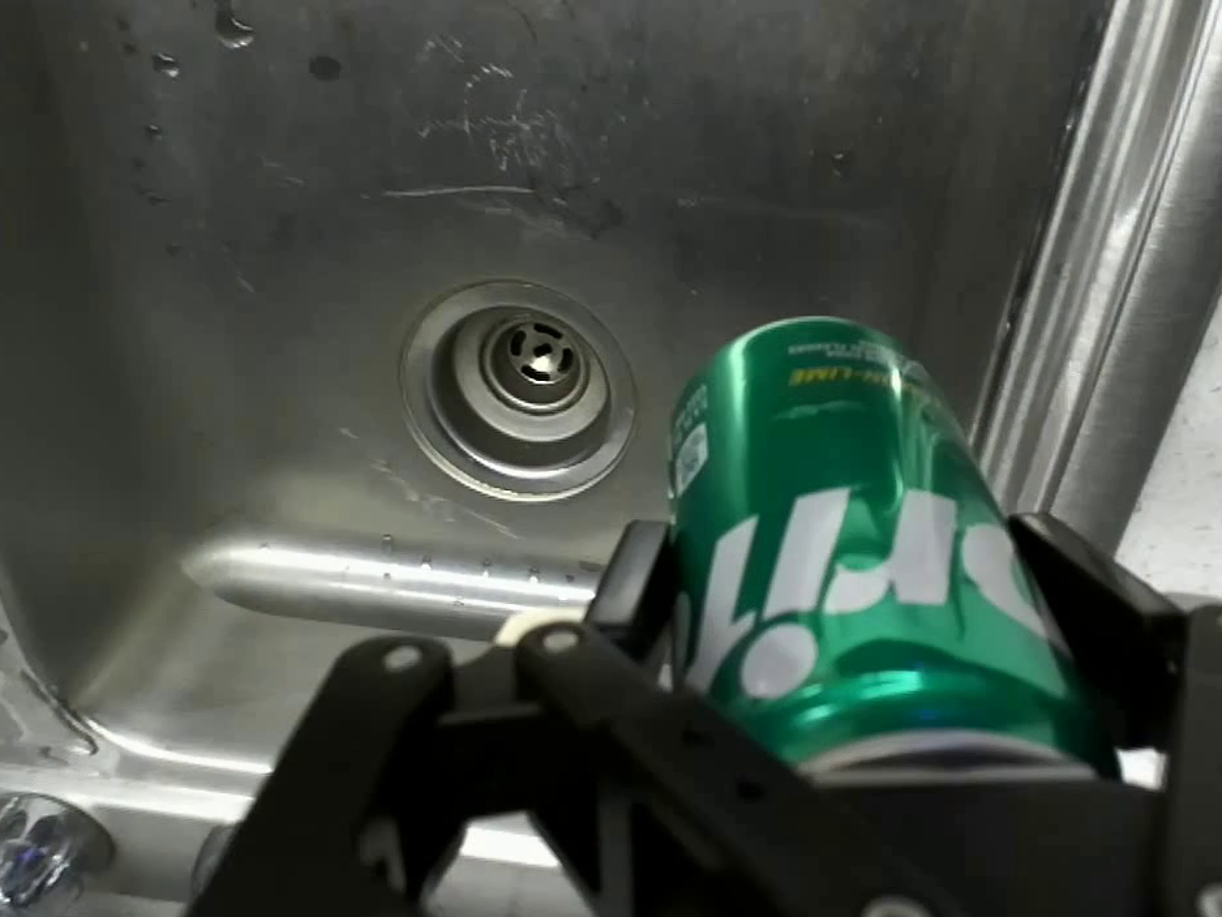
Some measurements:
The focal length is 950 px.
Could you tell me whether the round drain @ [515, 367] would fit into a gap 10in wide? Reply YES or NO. YES
